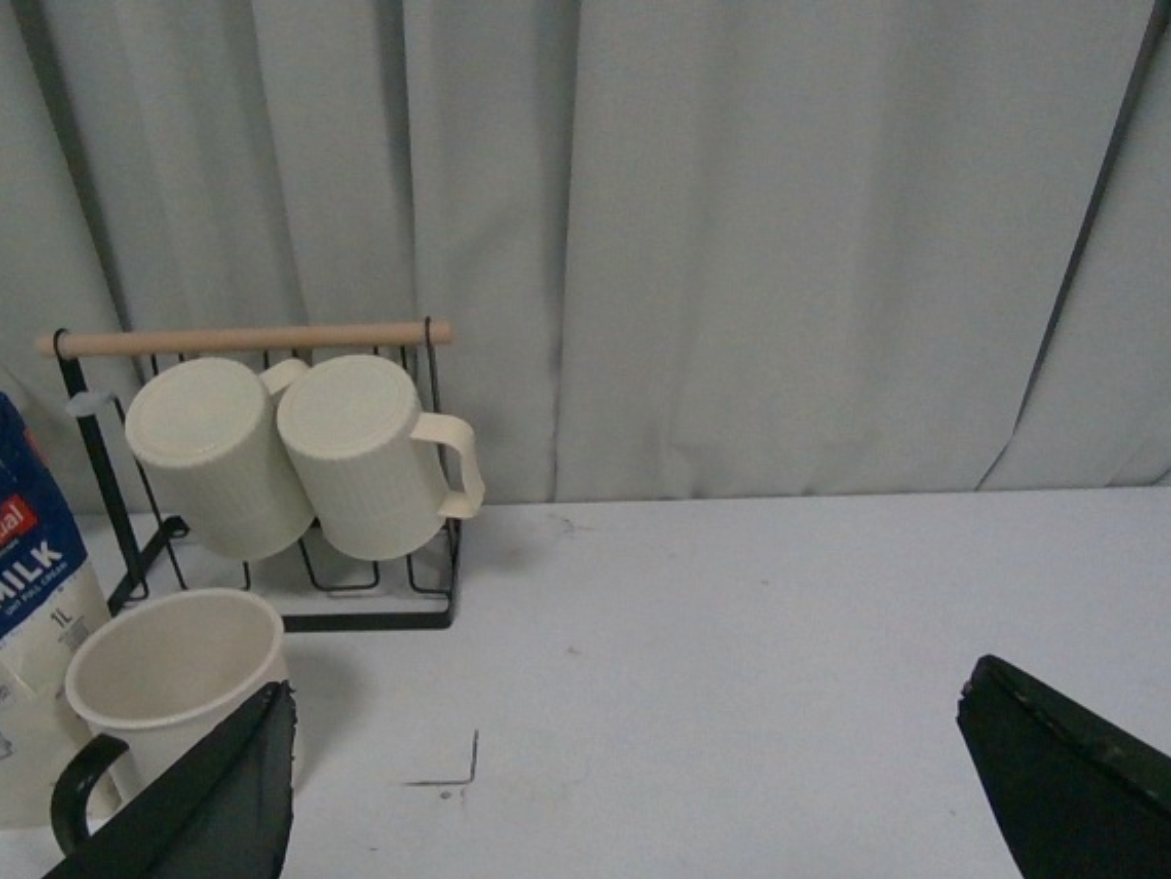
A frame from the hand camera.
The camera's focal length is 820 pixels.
the cup at x=360, y=440 measured width: 8.9 cm.
the cup at x=360, y=440 depth (from camera): 42.0 cm.
